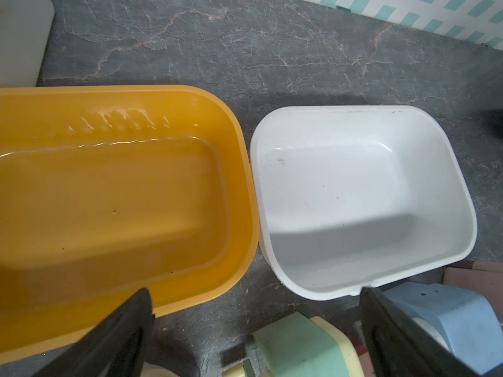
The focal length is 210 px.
If the image is split into two equal columns numbered 0 and 1 from the left, which holds the yellow box at (96, 201), column 1 or column 0?
A. column 1
B. column 0
Answer:
B
After spinning the image half a turn, is the yellow box at (96, 201) on the right-hand side?
A. no
B. yes
Answer:
B
